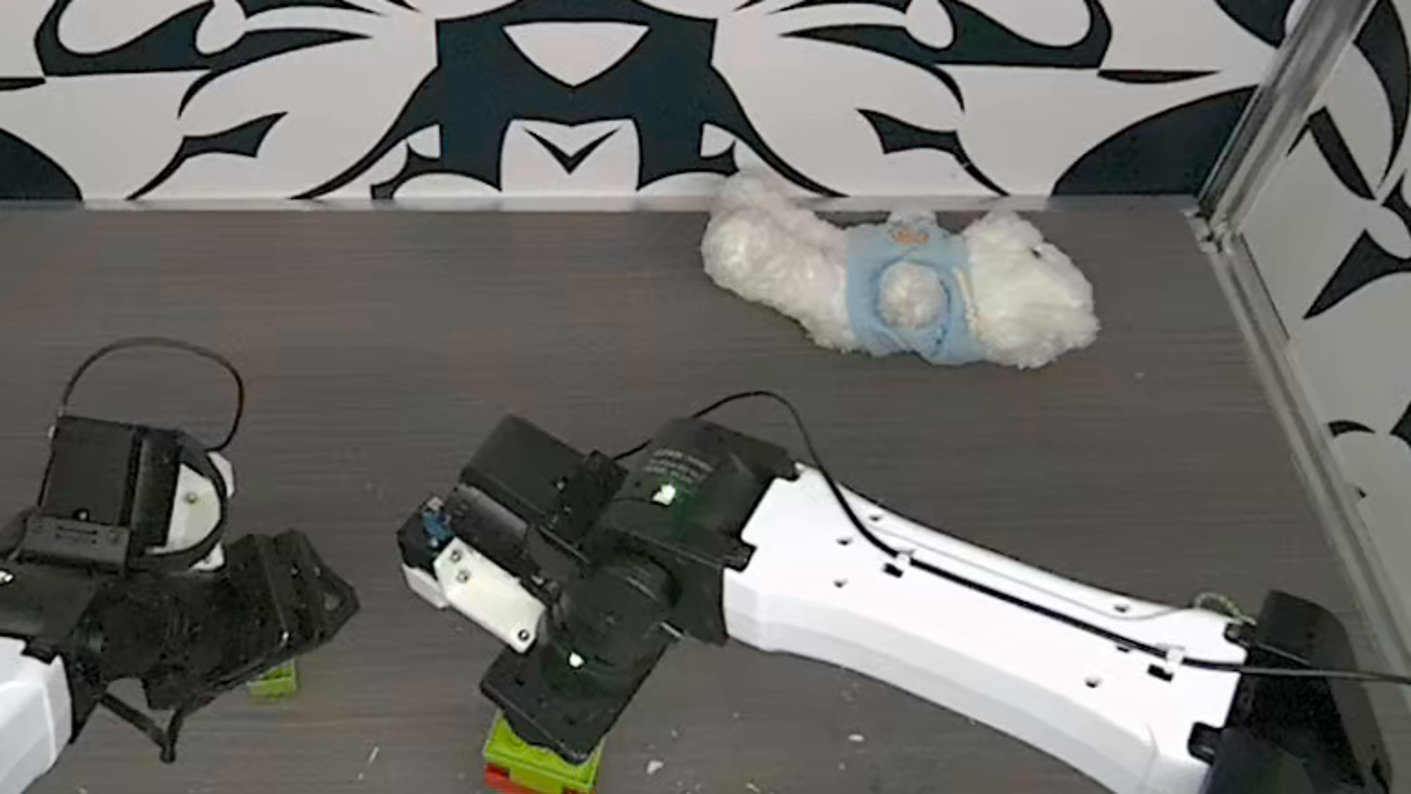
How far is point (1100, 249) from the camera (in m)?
1.23
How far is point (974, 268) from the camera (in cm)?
106.7
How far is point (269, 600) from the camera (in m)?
0.74
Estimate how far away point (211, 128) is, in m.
1.20
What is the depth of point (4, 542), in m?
0.66
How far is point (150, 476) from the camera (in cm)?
68.0
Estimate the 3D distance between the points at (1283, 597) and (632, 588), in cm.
23.3
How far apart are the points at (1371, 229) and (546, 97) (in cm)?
65.6
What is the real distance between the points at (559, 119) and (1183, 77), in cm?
53.0
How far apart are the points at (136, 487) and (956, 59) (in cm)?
81.6
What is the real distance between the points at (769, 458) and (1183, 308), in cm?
80.5
